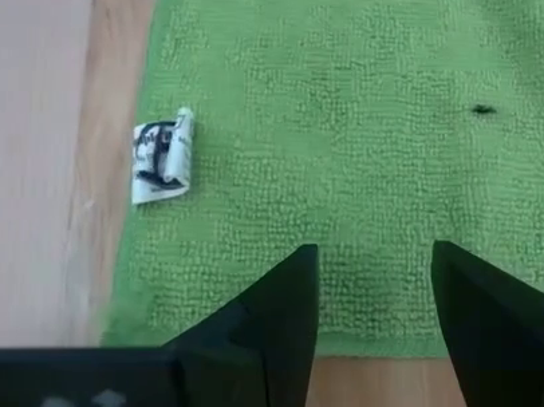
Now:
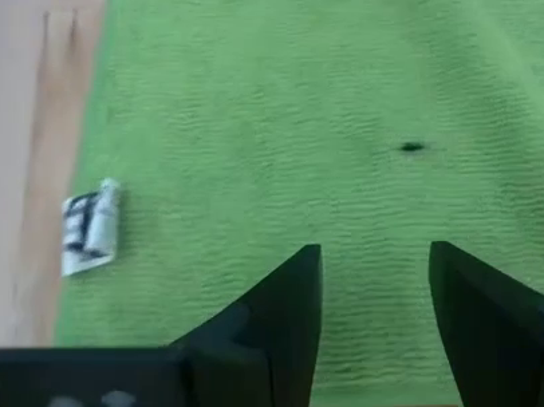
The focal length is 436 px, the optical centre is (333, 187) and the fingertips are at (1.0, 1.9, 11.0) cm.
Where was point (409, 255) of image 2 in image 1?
[481, 212]
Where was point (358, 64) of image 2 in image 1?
[431, 22]
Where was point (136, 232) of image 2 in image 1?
[208, 167]
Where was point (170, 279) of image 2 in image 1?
[243, 217]
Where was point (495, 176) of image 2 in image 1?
out of view
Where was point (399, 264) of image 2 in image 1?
[472, 220]
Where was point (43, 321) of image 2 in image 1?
[107, 251]
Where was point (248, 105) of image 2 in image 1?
[321, 51]
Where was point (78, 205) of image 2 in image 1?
[150, 132]
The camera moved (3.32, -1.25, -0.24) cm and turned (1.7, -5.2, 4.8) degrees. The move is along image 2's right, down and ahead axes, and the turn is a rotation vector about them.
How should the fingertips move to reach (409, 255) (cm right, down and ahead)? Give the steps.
Match in image 1: (481, 212)
Lens distortion: small
With the camera's turn undone = (481, 212) rotated by (-1.7, 5.2, -4.8) degrees = (529, 211)
Shift in x = 529 - 409 = 120 px
Pixels from centre = 529 - 333 = 196 px
Depth = (focal length * move right - pixels from centre * move ahead) / shift = (436 * 3.32 - 196 * (-0.24)) / 120 = (1447.52 - (-47.04)) / 120 = 1494.56 / 120 = 12.5 cm
Right of the camera = (x - centre x) * depth / focal length = (409 - 333) * 12.5 / 436 = 2.2 cm
Down from the camera = (y - centre y) * depth / focal length = (255 - 187) * 12.5 / 436 = 1.9 cm
Offset = (right, down, depth) - fingertips = (2.2, 1.9, 12.5) - (1.0, 1.9, 11.0) = (1.2, 0.0, 1.5) cm
Would closing now pinch that exact spot? maybe
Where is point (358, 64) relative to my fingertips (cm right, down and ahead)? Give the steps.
Match in image 1: (431, 22)
Lens distortion: small
With the camera's turn undone = (431, 22) rotated by (-1.7, 5.2, -4.8) degrees = (458, 24)
Shift in x = 458 - 358 = 100 px
Pixels from centre = 458 - 333 = 125 px
Depth = (focal length * move right - pixels from centre * move ahead) / shift = (436 * 3.32 - 125 * (-0.24)) / 100 = (1447.52 - (-30)) / 100 = 1477.52 / 100 = 14.8 cm
Right of the camera = (x - centre x) * depth / focal length = (358 - 333) * 14.8 / 436 = 0.8 cm
Down from the camera = (y - centre y) * depth / focal length = (64 - 187) * 14.8 / 436 = -4.2 cm
Offset = (right, down, depth) - fingertips = (0.8, -4.2, 14.8) - (1.0, 1.9, 11.0) = (-0.2, -6.1, 3.8) cm
Would closing now pinch that exact spot? no
